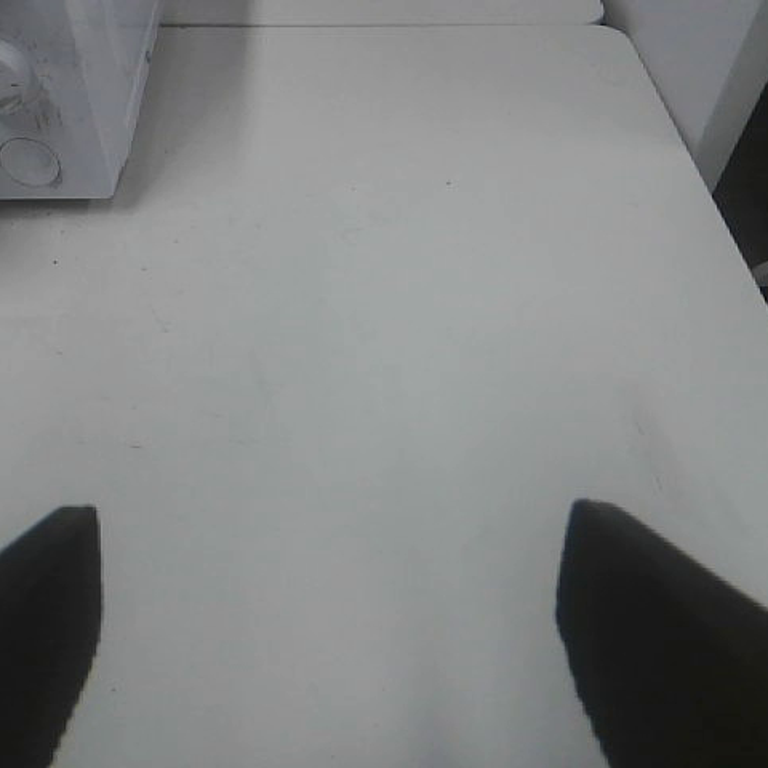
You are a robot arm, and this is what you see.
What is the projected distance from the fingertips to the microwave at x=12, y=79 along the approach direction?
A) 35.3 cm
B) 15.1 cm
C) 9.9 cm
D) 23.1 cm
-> A) 35.3 cm
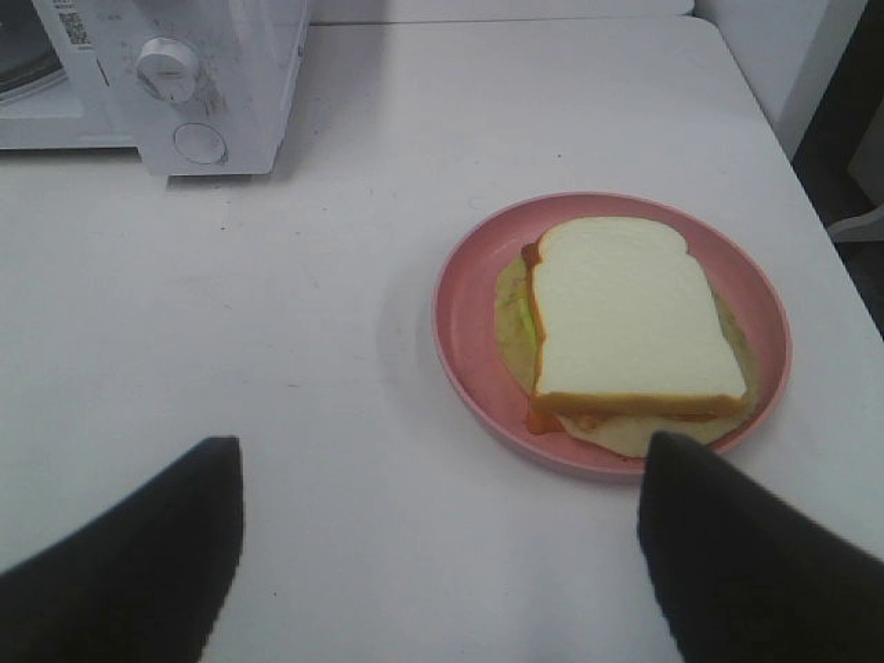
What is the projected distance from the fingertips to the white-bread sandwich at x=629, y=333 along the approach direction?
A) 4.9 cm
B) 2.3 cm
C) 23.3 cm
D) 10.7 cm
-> C) 23.3 cm
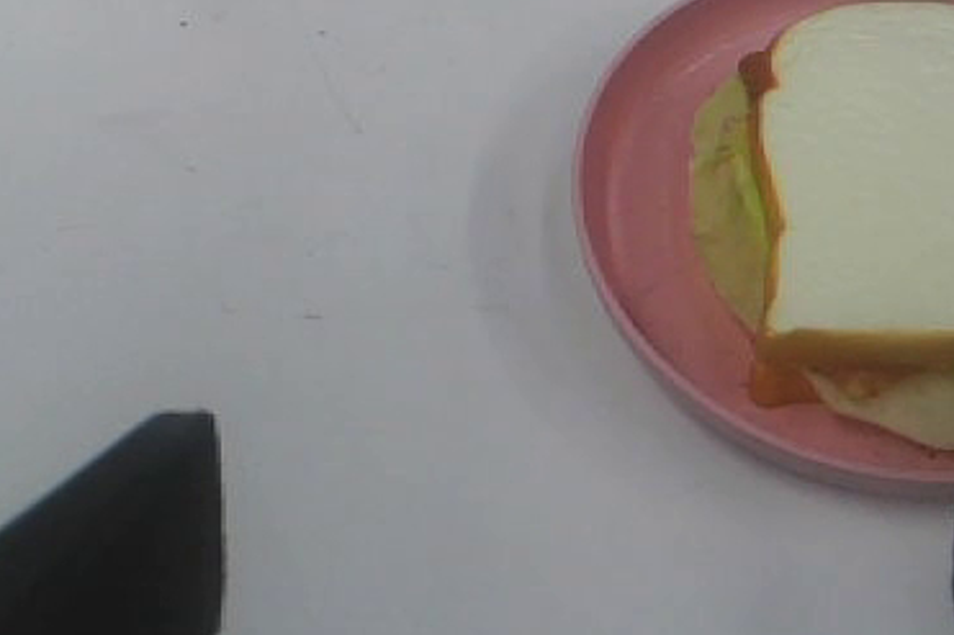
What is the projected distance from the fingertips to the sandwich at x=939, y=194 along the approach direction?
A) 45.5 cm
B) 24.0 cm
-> B) 24.0 cm
